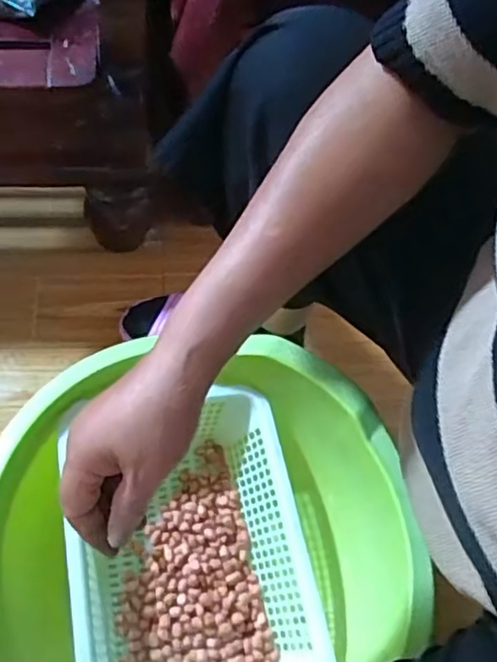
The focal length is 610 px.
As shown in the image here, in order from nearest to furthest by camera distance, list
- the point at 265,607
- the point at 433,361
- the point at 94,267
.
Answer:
the point at 433,361, the point at 265,607, the point at 94,267

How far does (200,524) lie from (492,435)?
0.408 m

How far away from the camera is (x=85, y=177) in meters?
0.764

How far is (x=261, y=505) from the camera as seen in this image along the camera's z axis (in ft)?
2.133

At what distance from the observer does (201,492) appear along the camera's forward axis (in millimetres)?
671

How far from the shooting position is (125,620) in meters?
0.594

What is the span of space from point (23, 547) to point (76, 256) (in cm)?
44.5

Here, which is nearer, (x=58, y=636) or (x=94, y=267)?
(x=58, y=636)

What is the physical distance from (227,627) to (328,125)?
489mm

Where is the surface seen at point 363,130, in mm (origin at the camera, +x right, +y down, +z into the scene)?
(63, -112, 338)

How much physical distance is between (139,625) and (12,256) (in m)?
0.536

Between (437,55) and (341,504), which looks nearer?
(437,55)

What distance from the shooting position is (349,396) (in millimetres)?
597

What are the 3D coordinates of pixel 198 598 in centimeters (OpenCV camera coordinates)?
(-5.2, 26.0, 62.1)

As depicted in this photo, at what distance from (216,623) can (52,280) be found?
49.9 cm

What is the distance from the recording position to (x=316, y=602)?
0.591 meters

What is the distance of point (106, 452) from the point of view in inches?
14.06

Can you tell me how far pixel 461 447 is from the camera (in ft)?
1.098

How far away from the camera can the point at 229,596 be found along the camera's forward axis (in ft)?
2.065

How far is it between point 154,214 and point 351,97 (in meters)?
0.549

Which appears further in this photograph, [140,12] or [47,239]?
[47,239]

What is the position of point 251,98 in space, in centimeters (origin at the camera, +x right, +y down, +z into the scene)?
(0.2, -17.6, 44.8)

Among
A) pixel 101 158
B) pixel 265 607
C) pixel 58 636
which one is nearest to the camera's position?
pixel 58 636
